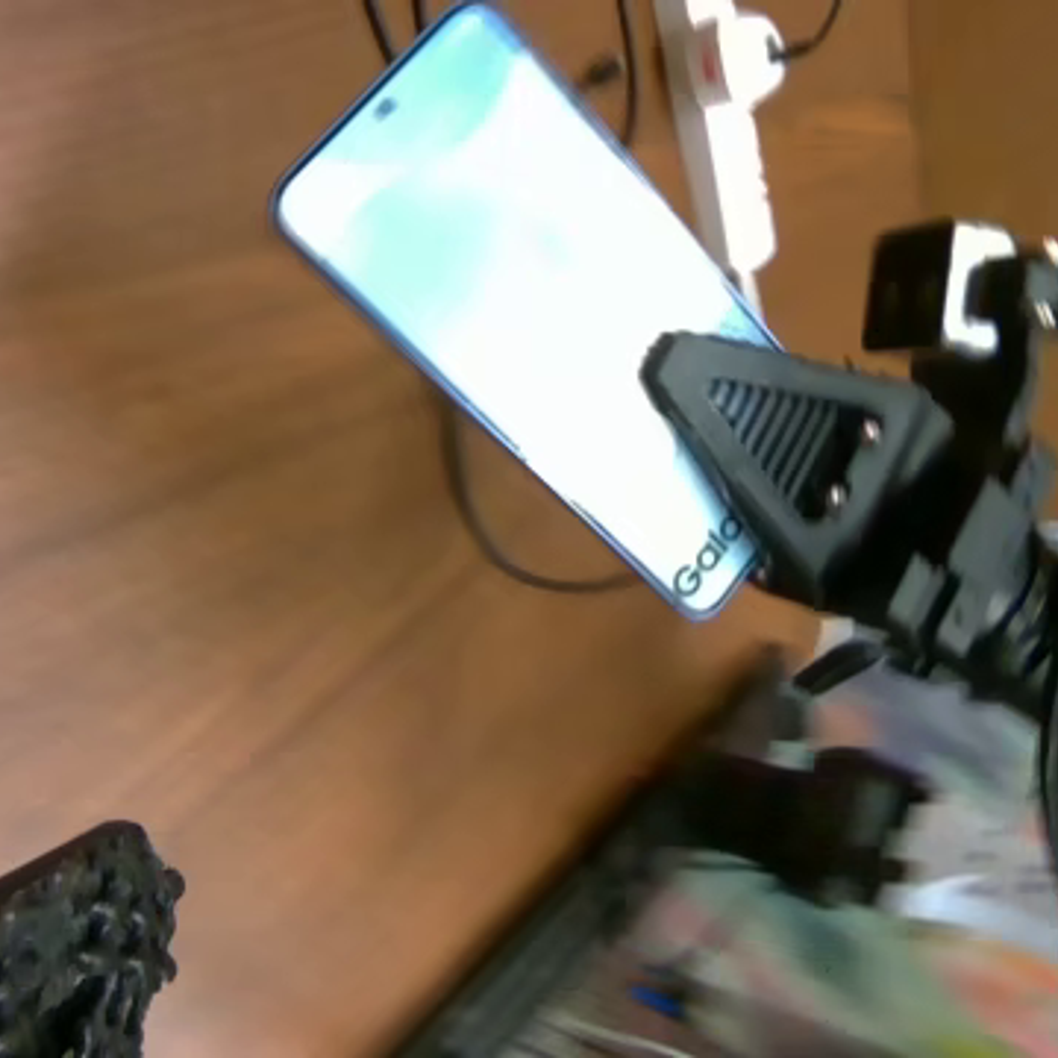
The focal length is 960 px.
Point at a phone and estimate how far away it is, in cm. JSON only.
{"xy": [471, 210], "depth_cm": 22.6}
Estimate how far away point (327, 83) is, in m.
0.40
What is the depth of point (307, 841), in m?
0.42
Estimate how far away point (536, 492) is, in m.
0.52
